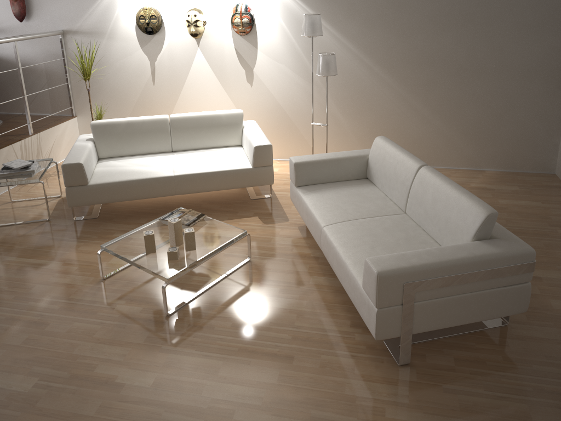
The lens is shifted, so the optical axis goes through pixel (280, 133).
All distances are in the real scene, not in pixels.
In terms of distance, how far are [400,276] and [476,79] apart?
3132mm

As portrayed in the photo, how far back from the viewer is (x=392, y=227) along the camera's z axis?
10.2 feet

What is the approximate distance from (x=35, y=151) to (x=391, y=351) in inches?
172

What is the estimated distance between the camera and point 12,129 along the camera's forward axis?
4.98 meters

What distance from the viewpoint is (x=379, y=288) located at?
2333 mm

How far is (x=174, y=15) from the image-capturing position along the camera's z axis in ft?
17.5

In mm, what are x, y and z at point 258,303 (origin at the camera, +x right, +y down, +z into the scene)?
(-137, 1073, 3036)

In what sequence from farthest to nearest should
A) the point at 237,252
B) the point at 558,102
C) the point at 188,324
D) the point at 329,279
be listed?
the point at 558,102 > the point at 237,252 > the point at 329,279 > the point at 188,324

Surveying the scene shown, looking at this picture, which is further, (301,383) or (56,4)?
(56,4)

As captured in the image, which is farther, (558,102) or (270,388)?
(558,102)

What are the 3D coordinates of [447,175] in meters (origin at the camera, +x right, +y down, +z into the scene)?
(1.74, 0.44, 4.98)

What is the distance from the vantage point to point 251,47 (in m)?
5.25

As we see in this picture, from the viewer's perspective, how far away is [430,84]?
4960 millimetres

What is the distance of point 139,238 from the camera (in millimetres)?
3361

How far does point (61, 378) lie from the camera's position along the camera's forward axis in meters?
2.48

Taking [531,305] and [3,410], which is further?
[531,305]

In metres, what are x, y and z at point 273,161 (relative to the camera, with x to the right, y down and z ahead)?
(-0.08, 0.32, 5.50)

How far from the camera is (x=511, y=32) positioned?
466 cm

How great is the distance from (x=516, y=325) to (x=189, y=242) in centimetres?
205

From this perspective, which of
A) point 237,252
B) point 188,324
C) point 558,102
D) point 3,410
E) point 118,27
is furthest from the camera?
point 118,27

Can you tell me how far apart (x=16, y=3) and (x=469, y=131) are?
17.4 feet

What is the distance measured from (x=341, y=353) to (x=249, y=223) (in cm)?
164

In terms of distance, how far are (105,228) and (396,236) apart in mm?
2444
